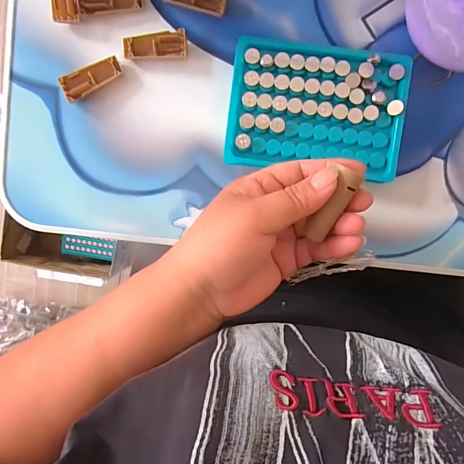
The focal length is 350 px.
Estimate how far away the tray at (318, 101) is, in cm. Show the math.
Edges: (229, 99), (404, 120)
Real size: about 13.8 cm
Size in the image = sqrt((404 - 229)^2 + (120 - 99)^2) = 176 px
Distance from the camera = focal length * real size / size in the image = 350 * 13.8 / 176 = 27.4 cm
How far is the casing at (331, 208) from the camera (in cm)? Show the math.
Edges: (351, 168), (312, 241)
Real size: about 5.1 cm
Size in the image = sqrt((351 - 312)^2 + (241 - 168)^2) = 83 px
Distance from the camera = focal length * real size / size in the image = 350 * 5.1 / 83 = 21.5 cm
